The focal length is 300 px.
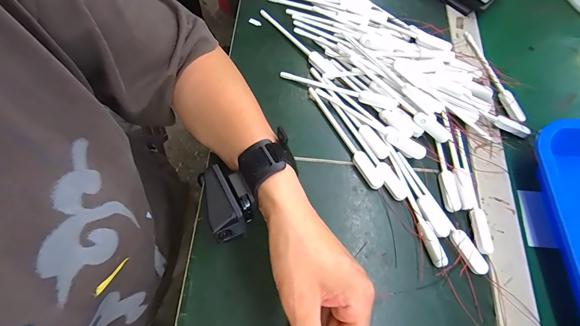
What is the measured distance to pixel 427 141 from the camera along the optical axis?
0.353 m

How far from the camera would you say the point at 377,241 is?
1.027 ft

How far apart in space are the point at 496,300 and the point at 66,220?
1.230 ft

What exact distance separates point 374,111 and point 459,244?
0.169 metres

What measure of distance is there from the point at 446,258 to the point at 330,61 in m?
0.261

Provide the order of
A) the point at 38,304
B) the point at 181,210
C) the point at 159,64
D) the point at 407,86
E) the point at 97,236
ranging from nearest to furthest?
the point at 38,304 → the point at 97,236 → the point at 159,64 → the point at 407,86 → the point at 181,210

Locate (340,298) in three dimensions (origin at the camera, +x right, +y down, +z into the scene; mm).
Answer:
(35, 94, 210)

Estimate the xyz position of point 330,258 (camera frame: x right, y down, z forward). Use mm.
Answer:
(29, 68, 214)

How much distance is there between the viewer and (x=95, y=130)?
0.235 m

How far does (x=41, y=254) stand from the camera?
201mm

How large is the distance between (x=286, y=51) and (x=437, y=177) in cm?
24.3

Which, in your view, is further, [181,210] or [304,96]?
[181,210]

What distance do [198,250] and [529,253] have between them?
343mm

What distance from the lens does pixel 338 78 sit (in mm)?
376

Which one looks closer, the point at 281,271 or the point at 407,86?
the point at 281,271

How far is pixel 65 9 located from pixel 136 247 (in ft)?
0.670

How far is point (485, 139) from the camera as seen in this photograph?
358mm

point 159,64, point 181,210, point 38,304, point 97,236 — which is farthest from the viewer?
point 181,210

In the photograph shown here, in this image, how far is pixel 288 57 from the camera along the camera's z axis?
395 millimetres

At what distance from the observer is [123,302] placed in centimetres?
31.1

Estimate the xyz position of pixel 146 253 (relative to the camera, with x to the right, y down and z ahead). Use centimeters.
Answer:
(-14.8, 9.4, 31.3)

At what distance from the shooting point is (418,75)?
0.358 metres

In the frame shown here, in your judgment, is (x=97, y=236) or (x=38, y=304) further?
(x=97, y=236)
